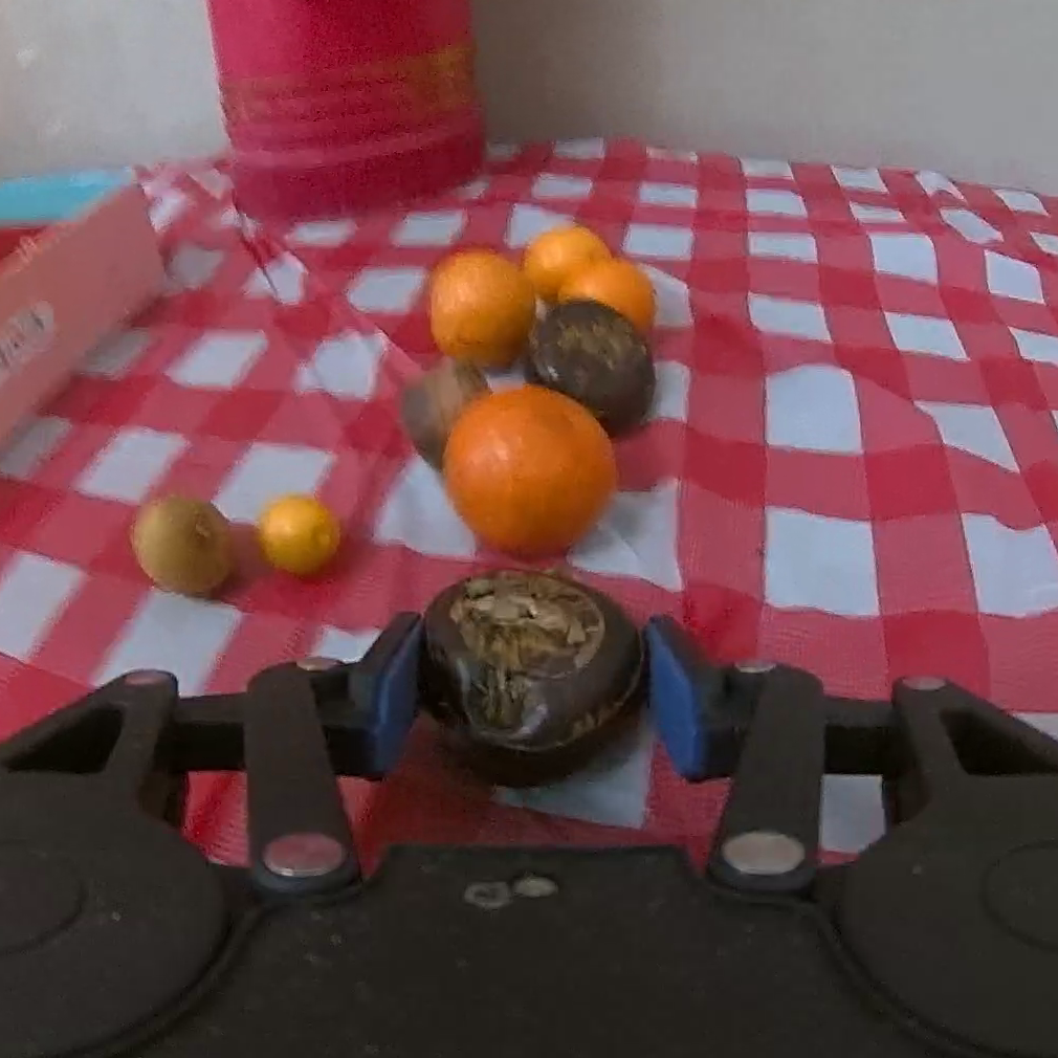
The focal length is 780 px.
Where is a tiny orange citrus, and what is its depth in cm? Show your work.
Position in the image: (298, 535)
Edge pixels: (284, 573), (312, 496)
Span in pixels = √((312 − 284)² + (573 − 496)²) = 82 px
Physical span ≈ 2.0 cm
Distance = focal length × physical span ÷ span in pixels = 780 × 2.0 ÷ 82 = 19.0 cm
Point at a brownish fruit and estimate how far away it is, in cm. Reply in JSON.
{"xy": [442, 402], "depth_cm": 20.6}
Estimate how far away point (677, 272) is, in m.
0.311
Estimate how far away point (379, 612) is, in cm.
18.1
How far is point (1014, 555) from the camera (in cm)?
17.2
